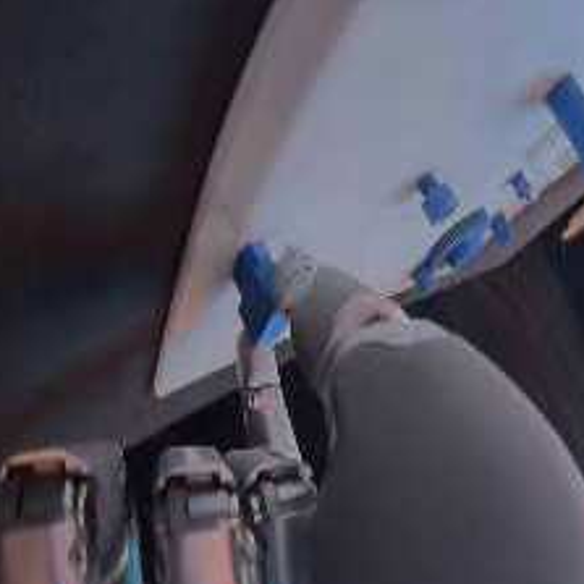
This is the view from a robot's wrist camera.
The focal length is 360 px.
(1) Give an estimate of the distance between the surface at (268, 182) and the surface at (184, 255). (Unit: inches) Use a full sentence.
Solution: The estimated distance from the surface at (184, 255) to the surface at (268, 182) is 1.6 inches.
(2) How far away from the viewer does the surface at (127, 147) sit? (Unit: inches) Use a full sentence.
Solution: The distance between the camera and the surface at (127, 147) comes out to 3.3 inches.
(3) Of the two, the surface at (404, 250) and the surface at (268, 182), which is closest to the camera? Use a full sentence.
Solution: For the surface at (404, 250) versus the surface at (268, 182), closer to the camera is the surface at (268, 182).
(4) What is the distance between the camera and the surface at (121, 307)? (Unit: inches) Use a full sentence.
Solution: From where the picture was taken, the surface at (121, 307) is about 5.0 inches away.
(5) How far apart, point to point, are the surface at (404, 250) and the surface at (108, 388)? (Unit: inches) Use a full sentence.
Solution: The distance separating the surface at (404, 250) and the surface at (108, 388) is roughly 7.2 inches.
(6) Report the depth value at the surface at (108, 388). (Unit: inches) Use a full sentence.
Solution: By my estimate, the surface at (108, 388) is 6.3 inches from the camera.
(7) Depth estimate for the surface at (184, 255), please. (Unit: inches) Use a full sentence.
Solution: The distance from the camera to the surface at (184, 255) is 4.8 inches.
